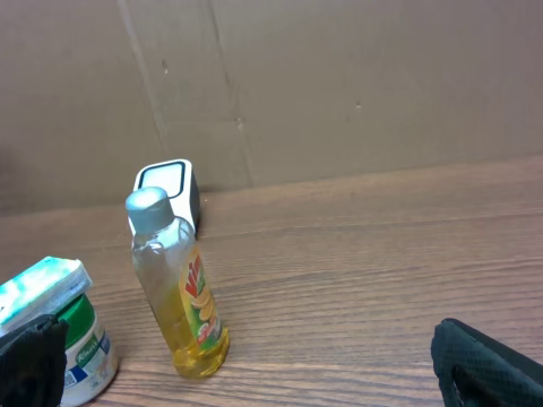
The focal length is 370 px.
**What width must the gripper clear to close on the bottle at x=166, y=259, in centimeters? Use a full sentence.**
The true width of the bottle at x=166, y=259 is 4.5 cm.

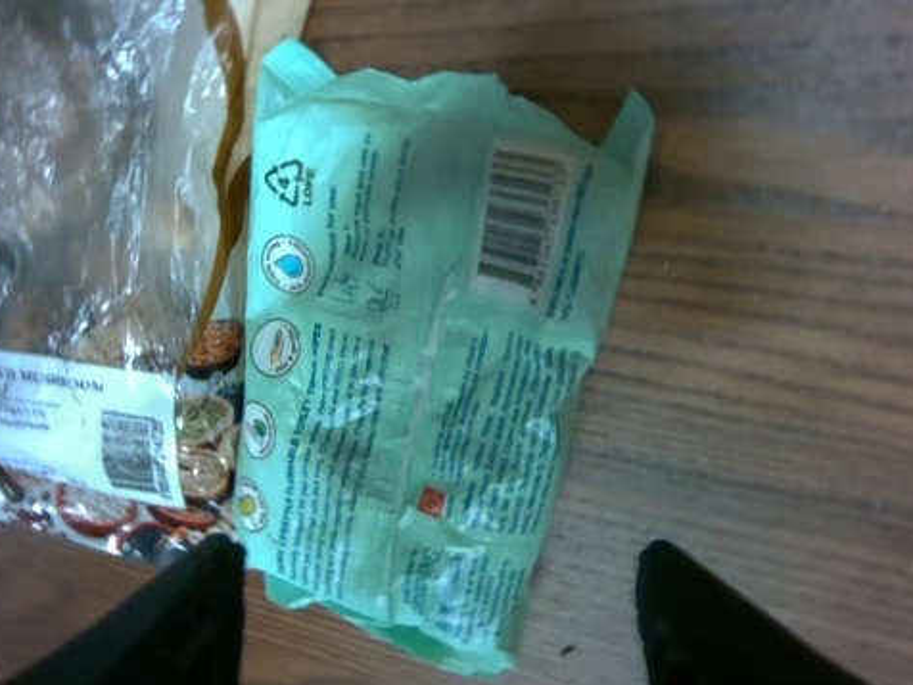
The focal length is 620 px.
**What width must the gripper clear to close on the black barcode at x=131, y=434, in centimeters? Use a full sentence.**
The true width of the black barcode at x=131, y=434 is 1.4 cm.

